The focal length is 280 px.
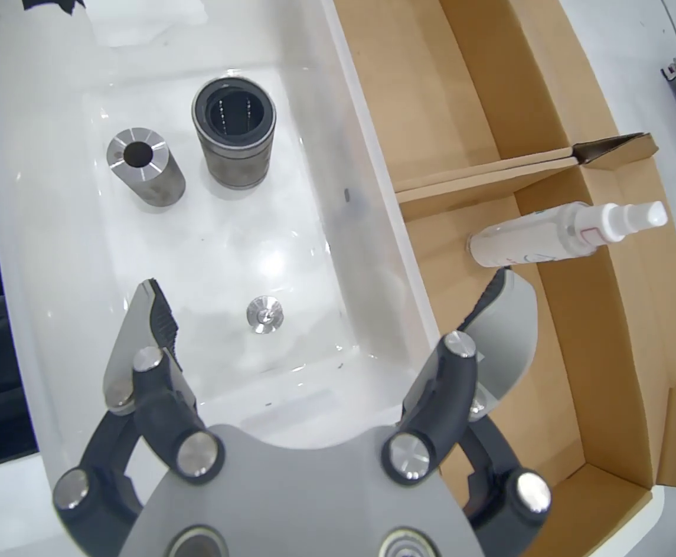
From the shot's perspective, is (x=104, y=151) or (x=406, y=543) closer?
(x=406, y=543)

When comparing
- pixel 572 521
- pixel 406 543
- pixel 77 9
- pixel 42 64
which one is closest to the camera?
pixel 406 543

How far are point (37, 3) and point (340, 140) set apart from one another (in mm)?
204

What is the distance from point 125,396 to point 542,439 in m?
0.38

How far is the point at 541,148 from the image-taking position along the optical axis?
0.886 feet

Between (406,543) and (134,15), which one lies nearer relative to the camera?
(406,543)

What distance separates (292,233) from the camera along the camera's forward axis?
0.796 feet

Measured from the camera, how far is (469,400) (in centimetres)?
7.7

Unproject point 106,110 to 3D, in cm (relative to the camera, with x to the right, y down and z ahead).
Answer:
(-19.2, -13.9, 20.4)

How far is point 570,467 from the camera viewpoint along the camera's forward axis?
31.2 centimetres

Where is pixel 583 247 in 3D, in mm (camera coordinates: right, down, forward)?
(168, -21, 196)

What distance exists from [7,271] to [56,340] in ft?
0.14

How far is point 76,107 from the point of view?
0.20 m

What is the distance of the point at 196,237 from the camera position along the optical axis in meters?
0.22

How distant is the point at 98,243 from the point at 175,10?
178 millimetres

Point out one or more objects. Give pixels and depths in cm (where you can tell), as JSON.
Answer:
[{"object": "white bottle", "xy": [562, 235], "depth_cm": 20.1}, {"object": "dark bearing", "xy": [234, 131]}, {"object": "small disc", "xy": [264, 315], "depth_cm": 23.3}, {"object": "steel sleeve", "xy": [146, 167], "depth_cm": 16.7}, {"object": "clear tray", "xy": [361, 137]}]

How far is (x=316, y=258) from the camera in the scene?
9.74 inches

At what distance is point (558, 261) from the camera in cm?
29.3
